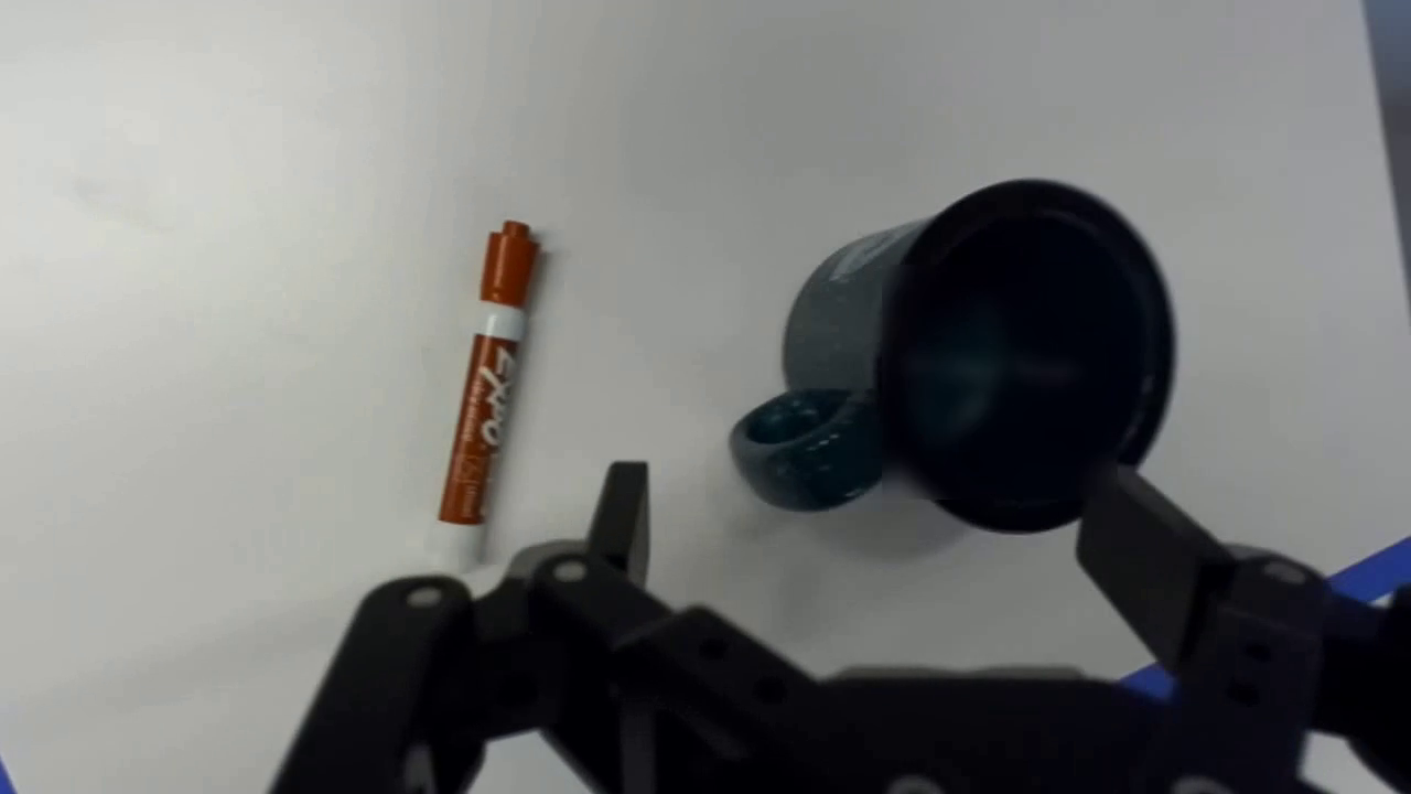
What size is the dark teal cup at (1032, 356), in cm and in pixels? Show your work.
Real size ≈ 12.6 cm
Opposite edges: (785, 332), (1172, 371)
Size in the image = √((1172 − 785)² + (371 − 332)²) = 389 px
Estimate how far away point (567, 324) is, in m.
0.291
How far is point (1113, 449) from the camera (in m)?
0.252
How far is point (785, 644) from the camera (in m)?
0.325
